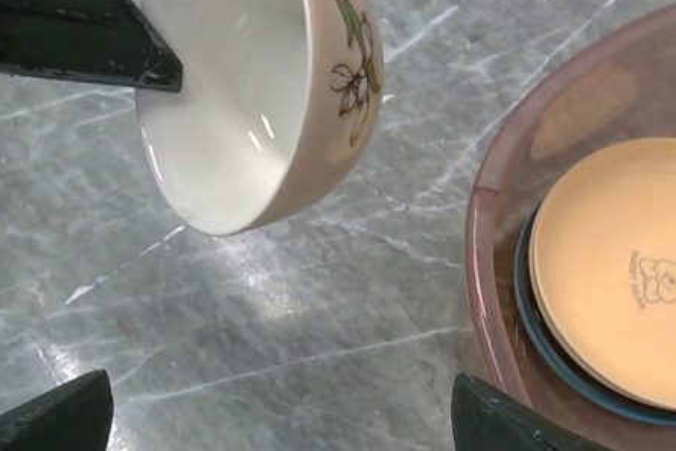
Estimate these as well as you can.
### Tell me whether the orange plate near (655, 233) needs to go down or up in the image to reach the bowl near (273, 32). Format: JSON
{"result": "up"}

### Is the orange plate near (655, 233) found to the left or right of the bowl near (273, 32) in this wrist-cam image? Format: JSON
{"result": "right"}

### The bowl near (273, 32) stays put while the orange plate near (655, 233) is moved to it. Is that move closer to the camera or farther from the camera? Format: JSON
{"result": "closer"}

